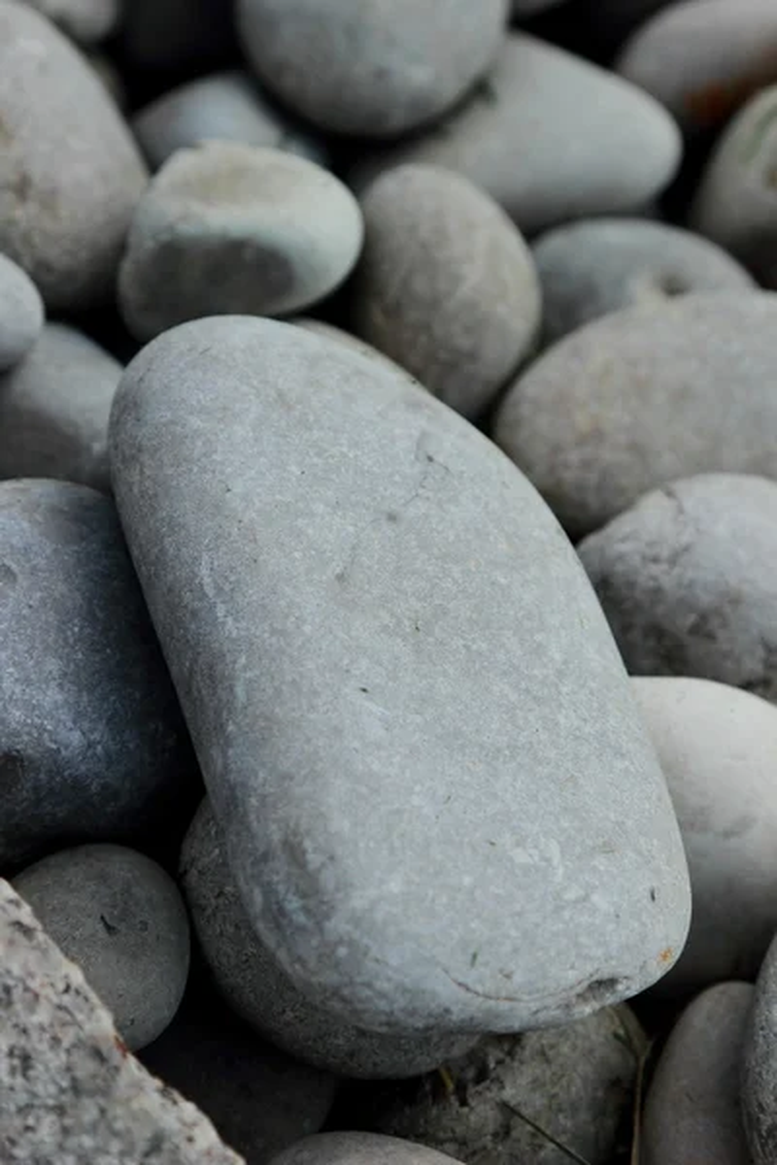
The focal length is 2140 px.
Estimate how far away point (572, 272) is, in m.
0.546
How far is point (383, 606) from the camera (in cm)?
37.4
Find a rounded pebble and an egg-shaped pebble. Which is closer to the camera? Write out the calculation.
Rounded pebble: pixel (236, 237), depth ≈ 46.4 cm
Egg-shaped pebble: pixel (550, 138), depth ≈ 55.6 cm
Comparison: 46.4 < 55.6
Closer: rounded pebble
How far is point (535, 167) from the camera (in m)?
0.555
